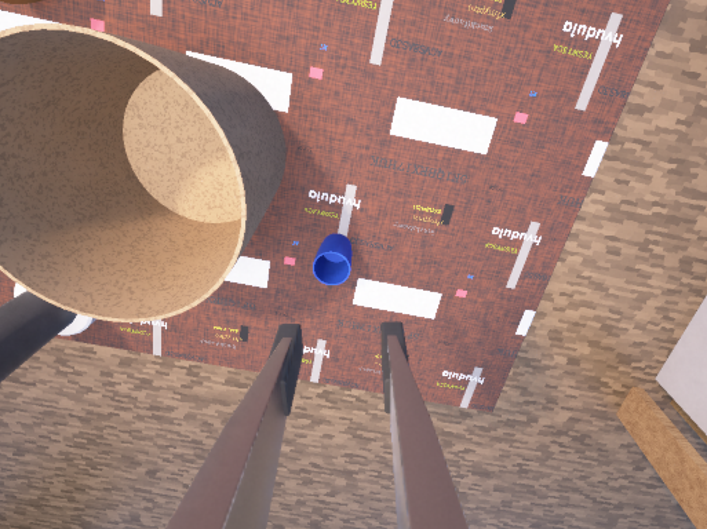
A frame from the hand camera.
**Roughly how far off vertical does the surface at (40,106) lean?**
4 deg.

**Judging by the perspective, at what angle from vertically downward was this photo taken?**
27 deg.

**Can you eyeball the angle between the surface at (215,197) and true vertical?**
90 deg.

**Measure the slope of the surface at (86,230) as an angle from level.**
86 deg.

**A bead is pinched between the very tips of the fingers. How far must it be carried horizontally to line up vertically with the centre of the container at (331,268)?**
9.3 centimeters.

